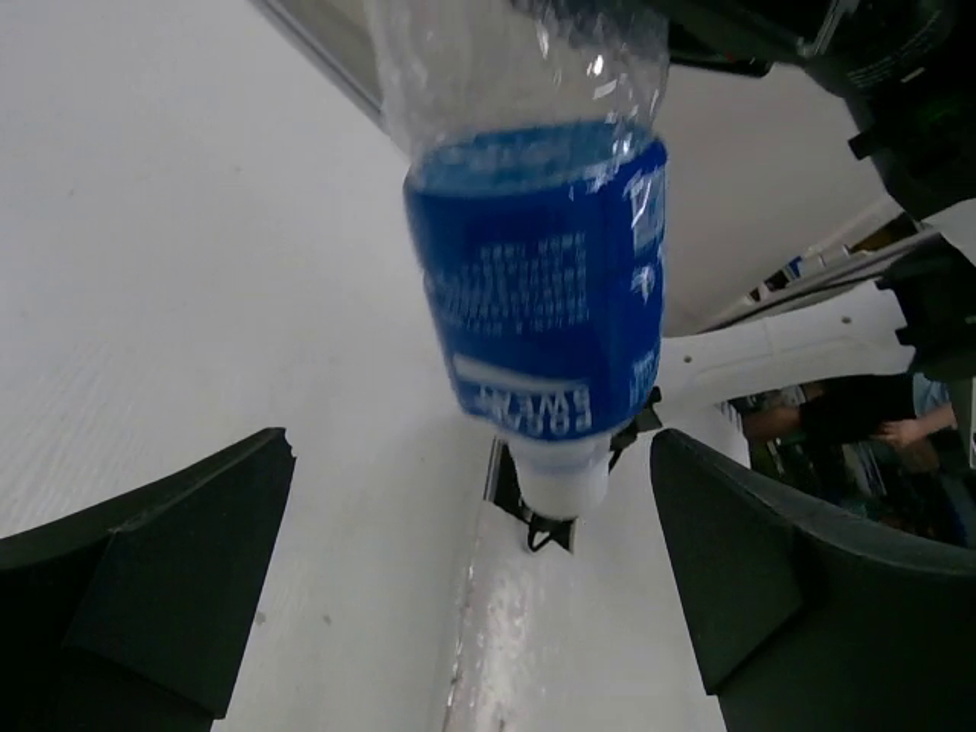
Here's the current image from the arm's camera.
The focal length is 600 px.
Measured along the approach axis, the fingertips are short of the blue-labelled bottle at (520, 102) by 4.1 cm.
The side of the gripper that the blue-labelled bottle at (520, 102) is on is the right.
